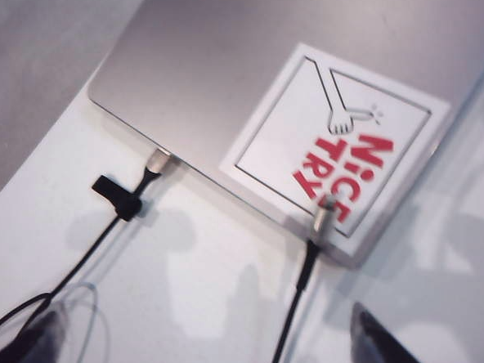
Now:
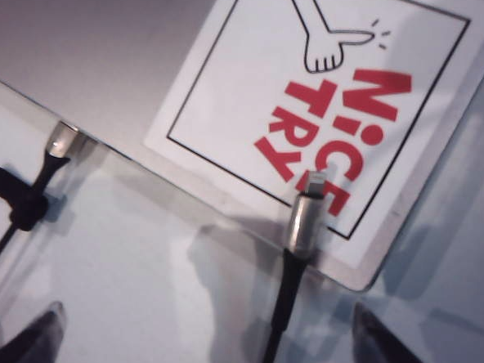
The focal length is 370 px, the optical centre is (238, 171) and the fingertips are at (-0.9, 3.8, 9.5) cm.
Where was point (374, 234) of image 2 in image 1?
[364, 236]
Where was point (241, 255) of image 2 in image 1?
[277, 244]
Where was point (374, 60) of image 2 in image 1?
[372, 130]
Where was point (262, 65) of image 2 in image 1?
[301, 126]
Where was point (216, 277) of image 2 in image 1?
[257, 257]
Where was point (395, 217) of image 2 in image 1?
[378, 227]
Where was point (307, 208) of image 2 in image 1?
[324, 217]
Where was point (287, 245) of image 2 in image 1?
[310, 237]
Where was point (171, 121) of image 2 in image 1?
[239, 155]
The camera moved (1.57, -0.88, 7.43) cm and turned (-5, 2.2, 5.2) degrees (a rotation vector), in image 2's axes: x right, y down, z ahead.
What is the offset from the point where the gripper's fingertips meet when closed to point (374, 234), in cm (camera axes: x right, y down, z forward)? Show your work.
Match in image 1: (364, 236)
Lens distortion: small
Without the rotation = (364, 236) rotated by (5, -2.2, -5.2) degrees = (351, 192)
Disparity in y = 192 - 234 = -42 px
Pixels from centre = 192 - 171 = 21 px
Depth = (focal length * move down - pixels from centre * move ahead) / disparity = (370 * (-0.88) - 21 * 7.43) / (-42) = (-325.6 - 156.03) / (-42) = -481.63 / (-42) = 11.5 cm
Right of the camera = (x - centre x) * depth / focal length = (374 - 238) * 11.5 / 370 = 4.2 cm
Down from the camera = (y - centre y) * depth / focal length = (234 - 171) * 11.5 / 370 = 2.0 cm
Offset = (right, down, depth) - fingertips = (4.2, 2.0, 11.5) - (-0.9, 3.8, 9.5) = (5.1, -1.8, 2.0) cm
Is that point where the fingertips would close? no
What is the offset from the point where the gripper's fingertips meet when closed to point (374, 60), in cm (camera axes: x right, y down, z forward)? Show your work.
Match in image 1: (372, 130)
Lens distortion: small
Without the rotation = (372, 130) rotated by (5, -2.2, -5.2) degrees = (352, 86)
Disparity in y = 86 - 60 = 26 px
Pixels from centre = 86 - 171 = -85 px
Depth = (focal length * move down - pixels from centre * move ahead) / disparity = (370 * (-0.88) - (-85) * 7.43) / 26 = (-325.6 - (-631.55)) / 26 = 305.95 / 26 = 11.8 cm
Right of the camera = (x - centre x) * depth / focal length = (374 - 238) * 11.8 / 370 = 4.3 cm
Down from the camera = (y - centre y) * depth / focal length = (60 - 171) * 11.8 / 370 = -3.5 cm
Offset = (right, down, depth) - fingertips = (4.3, -3.5, 11.8) - (-0.9, 3.8, 9.5) = (5.2, -7.3, 2.3) cm
Is that point where the fingertips would close? no
